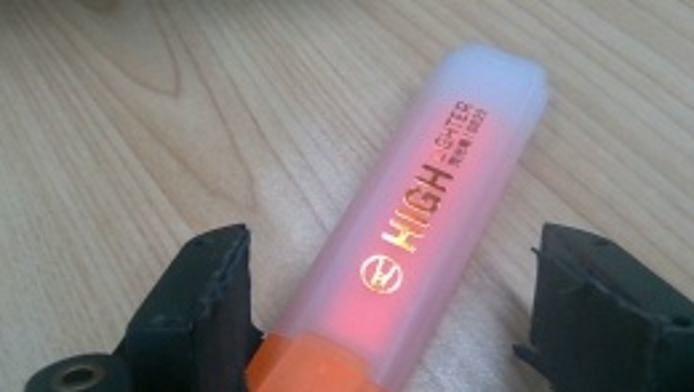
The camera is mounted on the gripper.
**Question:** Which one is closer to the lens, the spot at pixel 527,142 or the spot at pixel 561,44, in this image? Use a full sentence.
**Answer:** In the depth comparison of the spot at pixel 527,142 and the spot at pixel 561,44, the closer one is the spot at pixel 527,142.

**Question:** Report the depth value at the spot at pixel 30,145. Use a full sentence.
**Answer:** The z-distance from the camera to the spot at pixel 30,145 is 134 millimeters.

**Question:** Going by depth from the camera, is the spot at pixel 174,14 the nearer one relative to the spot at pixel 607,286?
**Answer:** Nope.

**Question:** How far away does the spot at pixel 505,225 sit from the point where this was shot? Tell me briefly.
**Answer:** The depth of the spot at pixel 505,225 is 121 millimeters.

